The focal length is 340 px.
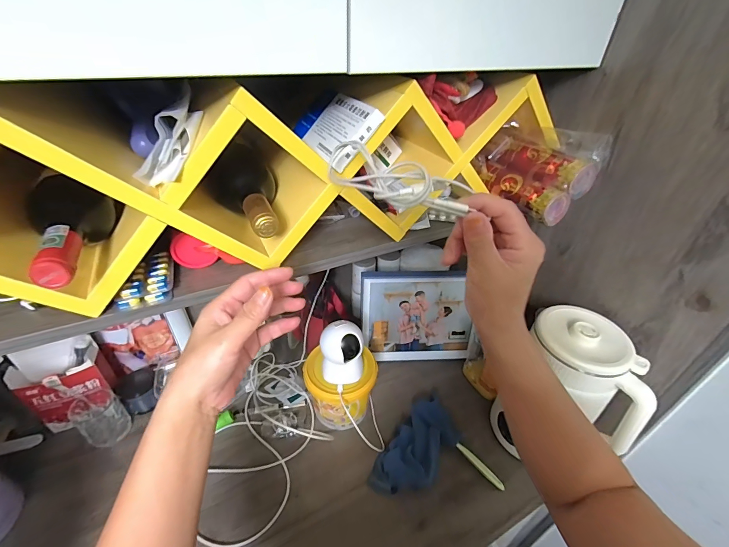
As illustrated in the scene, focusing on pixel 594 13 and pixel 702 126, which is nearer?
pixel 702 126

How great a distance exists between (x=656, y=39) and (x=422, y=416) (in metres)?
0.651

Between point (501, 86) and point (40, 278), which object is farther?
point (501, 86)

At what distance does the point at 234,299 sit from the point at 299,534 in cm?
43.6

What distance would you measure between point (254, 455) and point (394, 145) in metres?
0.594

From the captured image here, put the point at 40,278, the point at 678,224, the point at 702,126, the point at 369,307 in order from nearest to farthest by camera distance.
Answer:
the point at 40,278 → the point at 702,126 → the point at 678,224 → the point at 369,307

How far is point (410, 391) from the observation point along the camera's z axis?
74.1 centimetres

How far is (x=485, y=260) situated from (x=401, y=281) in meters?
0.445

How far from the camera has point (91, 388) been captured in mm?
613

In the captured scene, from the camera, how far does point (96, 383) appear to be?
0.616 meters

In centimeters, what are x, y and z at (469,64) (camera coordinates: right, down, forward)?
(20.3, -40.4, 65.1)

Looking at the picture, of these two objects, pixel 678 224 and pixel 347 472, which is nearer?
pixel 678 224

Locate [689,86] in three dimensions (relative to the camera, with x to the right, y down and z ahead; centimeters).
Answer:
(37.8, -21.8, 39.1)

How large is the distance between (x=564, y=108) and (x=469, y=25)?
9.93 inches

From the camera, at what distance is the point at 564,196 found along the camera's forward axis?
44.6cm

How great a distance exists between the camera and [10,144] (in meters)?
0.249

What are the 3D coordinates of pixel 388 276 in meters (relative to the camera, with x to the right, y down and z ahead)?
(0.050, 0.007, 0.706)

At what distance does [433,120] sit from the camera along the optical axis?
404mm

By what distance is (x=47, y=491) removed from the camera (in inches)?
20.85

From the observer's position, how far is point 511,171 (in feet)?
1.706

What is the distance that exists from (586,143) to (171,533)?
0.601 m

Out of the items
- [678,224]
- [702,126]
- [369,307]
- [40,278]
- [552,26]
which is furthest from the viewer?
[369,307]

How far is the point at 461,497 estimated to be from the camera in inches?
21.87
